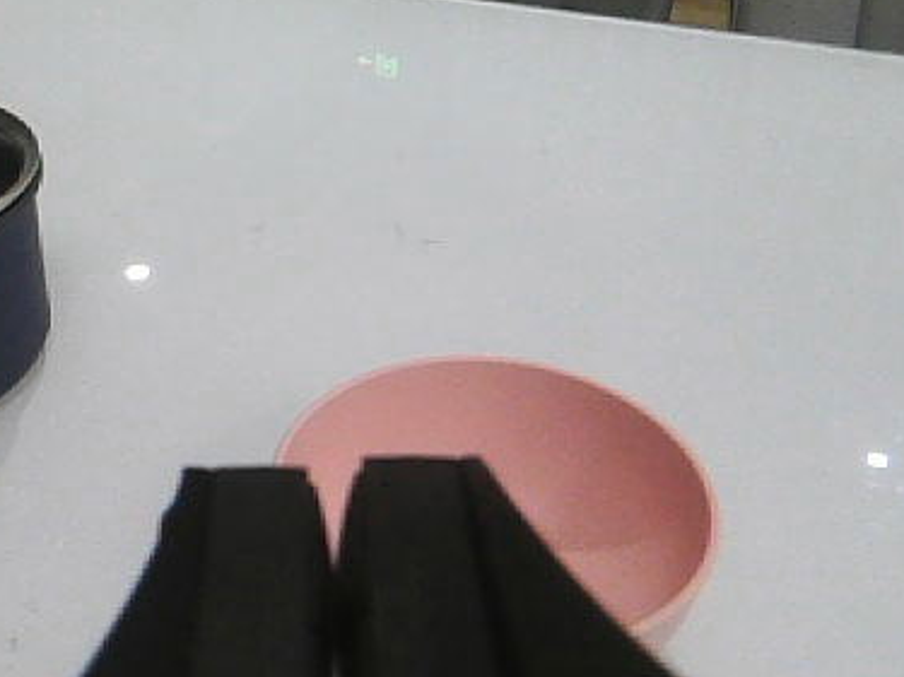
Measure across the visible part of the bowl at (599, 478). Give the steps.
Physical size: about 13.3 cm
Edges: (306, 413), (715, 543)
Apparent size = sqrt((715 - 306)^2 + (543 - 413)^2) = 429 px
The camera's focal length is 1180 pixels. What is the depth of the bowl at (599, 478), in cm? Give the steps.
Distance from the camera = focal length * physical size / apparent size = 1180 * 13.3 / 429 = 36.6 cm
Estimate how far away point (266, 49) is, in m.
0.877
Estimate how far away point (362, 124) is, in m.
0.755
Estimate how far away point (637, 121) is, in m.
0.755
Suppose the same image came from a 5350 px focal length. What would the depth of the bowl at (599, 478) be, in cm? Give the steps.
Distance from the camera = focal length * physical size / apparent size = 5350 * 13.3 / 429 = 165.9 cm
